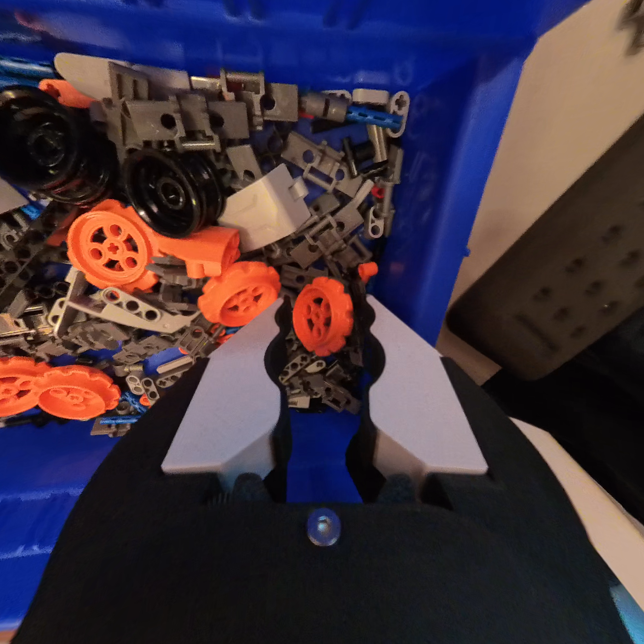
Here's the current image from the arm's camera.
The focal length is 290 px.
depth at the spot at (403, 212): 13.1 centimetres
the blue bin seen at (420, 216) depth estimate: 11.9 centimetres
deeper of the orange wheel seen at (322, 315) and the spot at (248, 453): the orange wheel seen at (322, 315)
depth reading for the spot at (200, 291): 14.4 centimetres
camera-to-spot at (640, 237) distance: 15.3 centimetres
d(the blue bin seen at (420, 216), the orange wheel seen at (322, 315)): 6.0 centimetres
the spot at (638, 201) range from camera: 14.4 centimetres
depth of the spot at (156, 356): 17.5 centimetres
